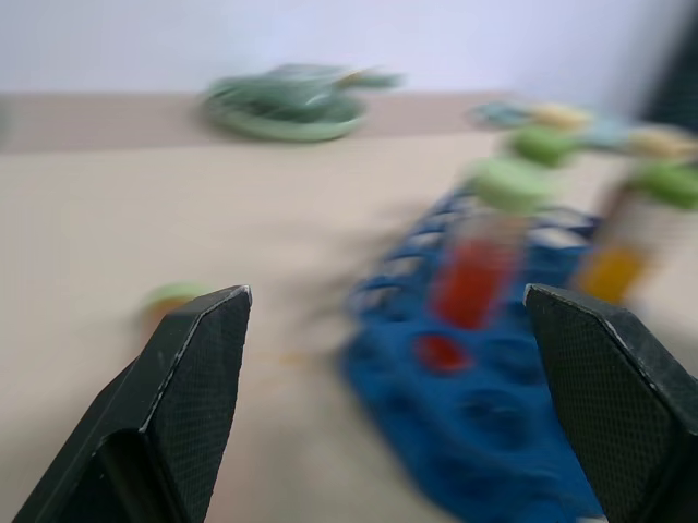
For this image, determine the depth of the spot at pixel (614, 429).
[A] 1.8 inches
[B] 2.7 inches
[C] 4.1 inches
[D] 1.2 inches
B
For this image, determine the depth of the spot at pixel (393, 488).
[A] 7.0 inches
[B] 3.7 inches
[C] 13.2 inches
A
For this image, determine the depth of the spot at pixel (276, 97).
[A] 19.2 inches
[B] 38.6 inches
A
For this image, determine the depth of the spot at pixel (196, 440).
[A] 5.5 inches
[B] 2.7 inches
B
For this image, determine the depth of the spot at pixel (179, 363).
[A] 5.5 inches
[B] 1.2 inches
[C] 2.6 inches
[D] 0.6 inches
C
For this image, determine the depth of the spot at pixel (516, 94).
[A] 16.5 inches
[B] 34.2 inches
B
